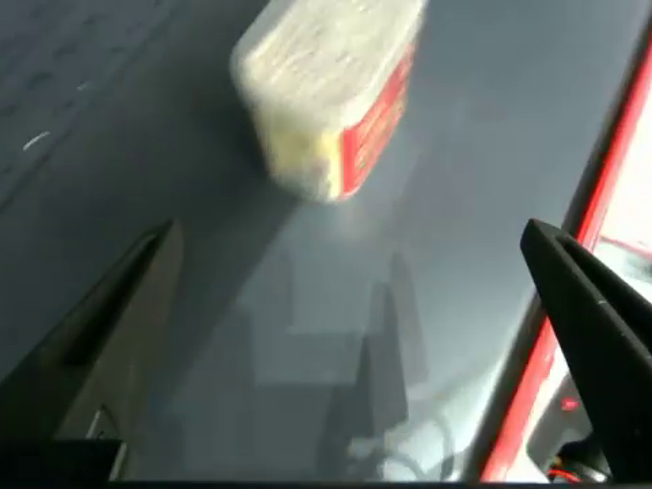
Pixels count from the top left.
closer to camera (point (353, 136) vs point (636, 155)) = Point (353, 136)
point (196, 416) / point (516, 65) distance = 0.280 metres
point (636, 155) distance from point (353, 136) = 0.182 metres
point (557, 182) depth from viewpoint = 0.250 metres
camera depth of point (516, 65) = 0.287 metres
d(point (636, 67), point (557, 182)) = 0.103 metres
